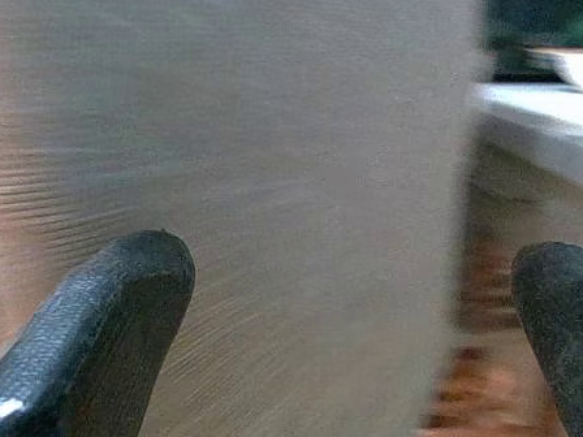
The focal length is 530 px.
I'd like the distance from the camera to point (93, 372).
6.5 centimetres

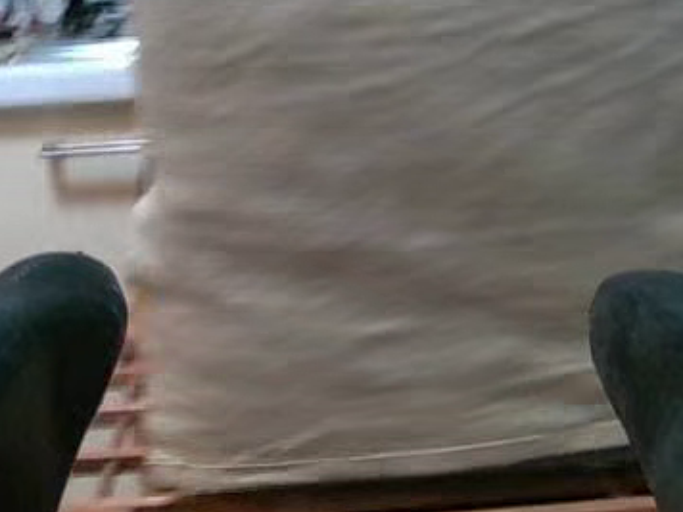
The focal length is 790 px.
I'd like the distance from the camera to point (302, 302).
36.6 centimetres

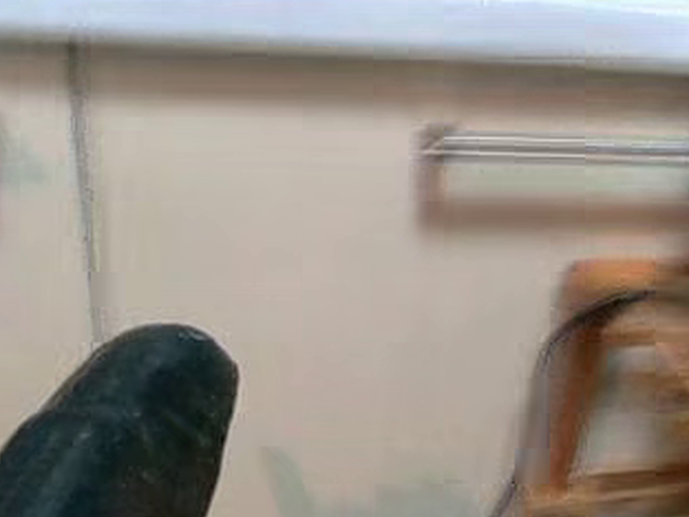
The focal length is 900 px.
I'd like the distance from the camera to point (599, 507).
58.5 centimetres

